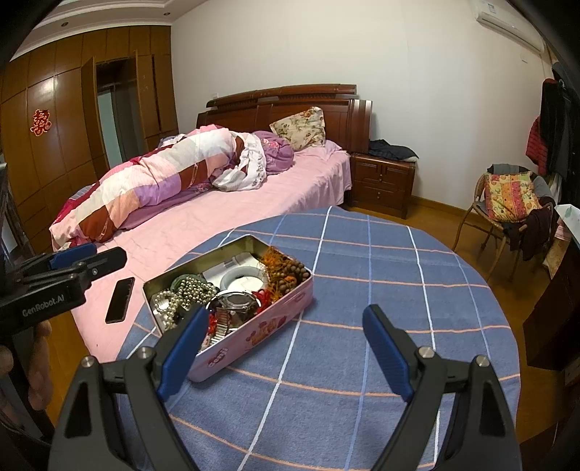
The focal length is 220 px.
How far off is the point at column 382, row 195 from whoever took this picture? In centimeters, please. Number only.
163.0

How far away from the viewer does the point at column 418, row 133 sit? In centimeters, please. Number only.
151.6

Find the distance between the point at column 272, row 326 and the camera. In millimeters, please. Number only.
255

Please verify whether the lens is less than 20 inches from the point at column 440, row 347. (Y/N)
Y

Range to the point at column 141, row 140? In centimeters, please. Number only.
229.1

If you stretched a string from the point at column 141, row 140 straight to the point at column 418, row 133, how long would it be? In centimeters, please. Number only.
323.0

